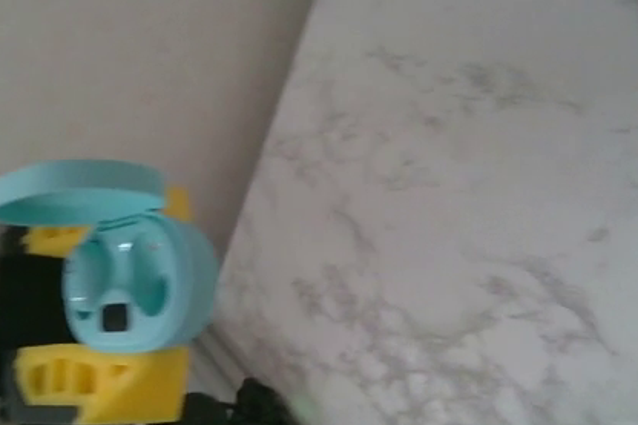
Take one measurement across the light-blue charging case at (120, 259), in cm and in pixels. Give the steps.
True size ≈ 6.1 cm
Edges: (49, 163), (183, 343)
Apparent size = √((183 - 49)² + (343 - 163)²) = 224 px
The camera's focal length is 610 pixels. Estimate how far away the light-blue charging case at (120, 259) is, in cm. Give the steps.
Depth = focal length × true size / apparent size = 610 × 6.1 / 224 = 16.6 cm
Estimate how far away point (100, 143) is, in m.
0.752
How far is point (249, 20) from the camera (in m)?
0.796
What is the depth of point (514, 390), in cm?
42.9
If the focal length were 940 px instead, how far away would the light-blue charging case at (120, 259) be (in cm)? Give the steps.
Depth = focal length × true size / apparent size = 940 × 6.1 / 224 = 25.6 cm
